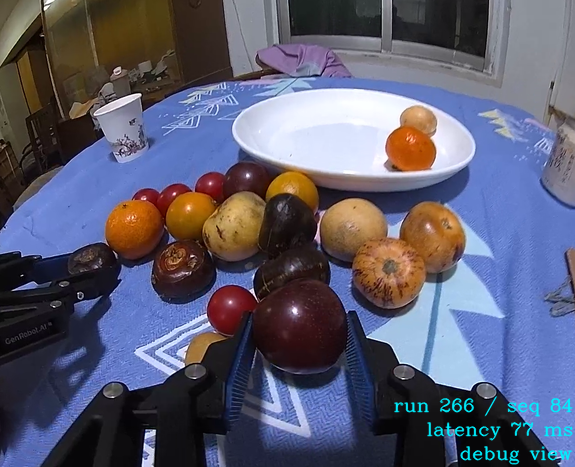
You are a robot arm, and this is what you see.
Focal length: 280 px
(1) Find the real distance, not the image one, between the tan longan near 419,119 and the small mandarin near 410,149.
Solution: roughly 10.9 centimetres
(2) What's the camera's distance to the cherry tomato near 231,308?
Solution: roughly 13.5 centimetres
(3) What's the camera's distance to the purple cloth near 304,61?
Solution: roughly 97.8 centimetres
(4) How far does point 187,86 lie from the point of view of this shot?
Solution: roughly 106.4 centimetres
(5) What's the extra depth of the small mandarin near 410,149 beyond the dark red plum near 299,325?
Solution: roughly 10.8 centimetres
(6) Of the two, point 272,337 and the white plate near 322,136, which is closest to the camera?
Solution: point 272,337
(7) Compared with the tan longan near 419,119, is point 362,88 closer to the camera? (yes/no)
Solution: no
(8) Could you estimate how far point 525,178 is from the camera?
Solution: roughly 24.3 centimetres
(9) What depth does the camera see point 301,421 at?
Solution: roughly 10.9 centimetres
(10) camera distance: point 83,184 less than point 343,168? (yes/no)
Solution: no
